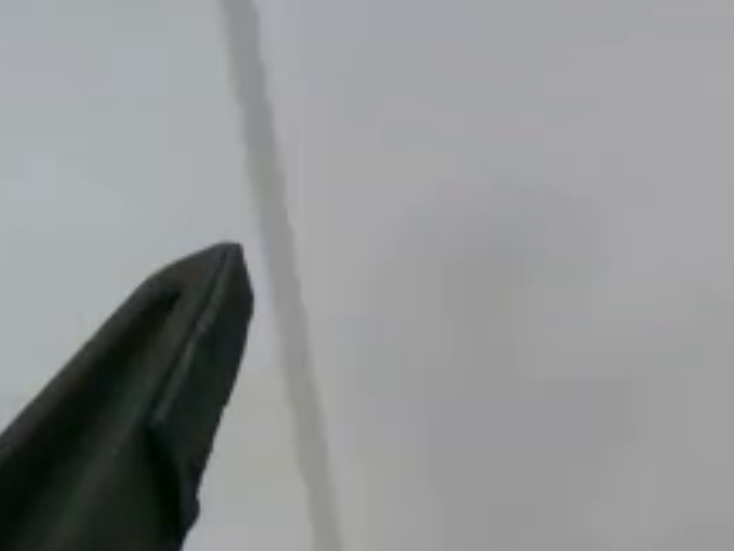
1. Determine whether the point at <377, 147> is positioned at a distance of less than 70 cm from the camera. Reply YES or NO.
YES
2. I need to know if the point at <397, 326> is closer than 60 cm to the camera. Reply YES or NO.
YES
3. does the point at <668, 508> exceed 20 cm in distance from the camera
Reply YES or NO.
YES
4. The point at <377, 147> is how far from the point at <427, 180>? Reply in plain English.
Close to 2.0 cm.
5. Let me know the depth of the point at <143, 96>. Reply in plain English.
Its depth is about 34.9 cm.
